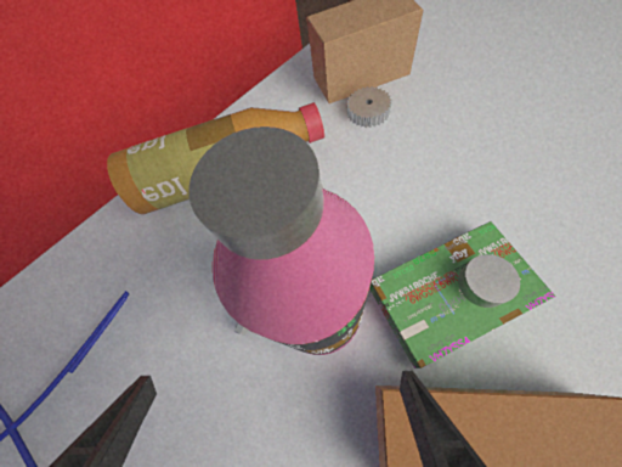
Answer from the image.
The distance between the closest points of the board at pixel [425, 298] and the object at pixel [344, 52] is 17.3 cm.
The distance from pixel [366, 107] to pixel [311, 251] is 22.9 cm.
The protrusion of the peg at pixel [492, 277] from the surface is 1.4 cm.
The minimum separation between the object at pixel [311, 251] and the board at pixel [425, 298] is 0.8 cm.
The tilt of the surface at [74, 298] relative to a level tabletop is 0 deg.
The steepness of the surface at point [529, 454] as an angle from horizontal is 0 deg.
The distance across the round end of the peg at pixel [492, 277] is 2.9 cm.
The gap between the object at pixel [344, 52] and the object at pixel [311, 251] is 16.8 cm.
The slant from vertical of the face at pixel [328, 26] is 90 deg.
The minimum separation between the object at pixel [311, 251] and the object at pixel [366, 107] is 14.0 cm.
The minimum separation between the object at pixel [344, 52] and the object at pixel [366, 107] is 0.6 cm.
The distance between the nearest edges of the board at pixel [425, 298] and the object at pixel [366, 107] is 12.8 cm.
